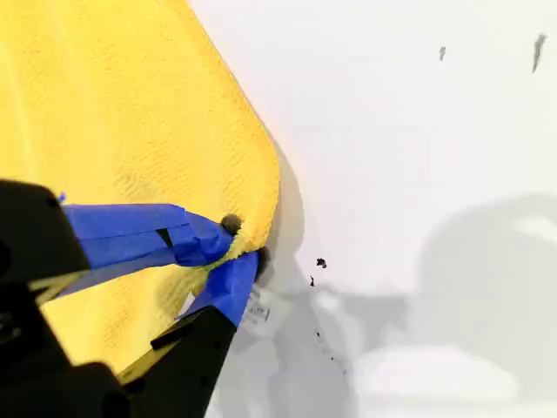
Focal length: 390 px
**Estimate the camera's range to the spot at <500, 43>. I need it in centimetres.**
12.9 centimetres

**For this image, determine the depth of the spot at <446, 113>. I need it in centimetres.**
13.7 centimetres

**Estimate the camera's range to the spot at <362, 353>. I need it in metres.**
0.157 metres

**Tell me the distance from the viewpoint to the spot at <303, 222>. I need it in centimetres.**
16.4 centimetres

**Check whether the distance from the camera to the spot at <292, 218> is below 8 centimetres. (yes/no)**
No

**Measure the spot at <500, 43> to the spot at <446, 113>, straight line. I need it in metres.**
0.027 metres

